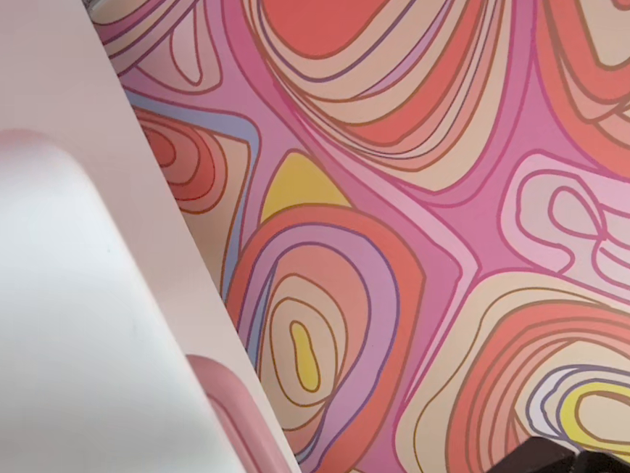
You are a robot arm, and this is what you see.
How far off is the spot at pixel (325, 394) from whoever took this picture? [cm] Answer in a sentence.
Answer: The spot at pixel (325, 394) has a depth from the camera of 64.9 cm.
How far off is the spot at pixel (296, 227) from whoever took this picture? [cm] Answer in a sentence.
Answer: The spot at pixel (296, 227) has a depth from the camera of 62.6 cm.
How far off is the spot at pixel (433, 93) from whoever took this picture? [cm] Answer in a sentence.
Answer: The spot at pixel (433, 93) has a depth from the camera of 57.1 cm.
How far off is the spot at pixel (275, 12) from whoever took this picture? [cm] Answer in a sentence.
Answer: The spot at pixel (275, 12) has a depth from the camera of 59.7 cm.
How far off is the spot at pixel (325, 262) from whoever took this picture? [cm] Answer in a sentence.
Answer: The spot at pixel (325, 262) has a depth from the camera of 62.2 cm.
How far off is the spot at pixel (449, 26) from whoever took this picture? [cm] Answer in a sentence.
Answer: The spot at pixel (449, 26) has a depth from the camera of 56.0 cm.
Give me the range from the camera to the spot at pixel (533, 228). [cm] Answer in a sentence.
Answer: From the lens, the spot at pixel (533, 228) is about 56.6 cm away.
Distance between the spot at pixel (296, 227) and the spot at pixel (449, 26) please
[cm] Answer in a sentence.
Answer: In the real scene, the spot at pixel (296, 227) and the spot at pixel (449, 26) are separated by 25.9 cm, point to point.
